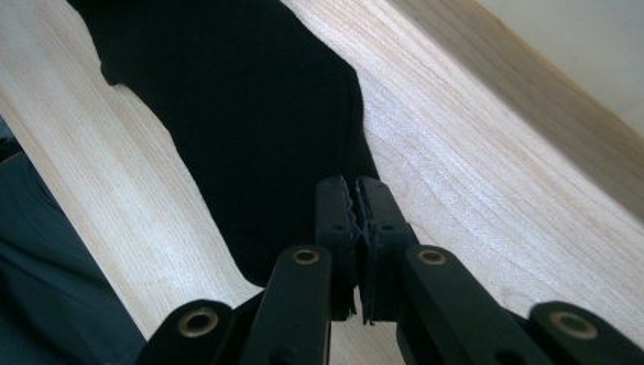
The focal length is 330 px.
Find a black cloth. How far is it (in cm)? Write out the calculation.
Location: (249, 88)
Opposite edges: (173, 138), (315, 38)
Apparent size = sqrt((315 - 173)**2 + (138 - 38)**2) = 174 px
Physical size ~ 8.2 cm
Depth = focal length * physical size / apparent size = 330 * 8.2 / 174 = 15.6 cm
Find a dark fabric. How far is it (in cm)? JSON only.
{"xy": [66, 324], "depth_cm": 20.4}
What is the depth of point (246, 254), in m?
0.136
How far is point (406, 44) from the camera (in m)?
0.147
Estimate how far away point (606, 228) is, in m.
0.124
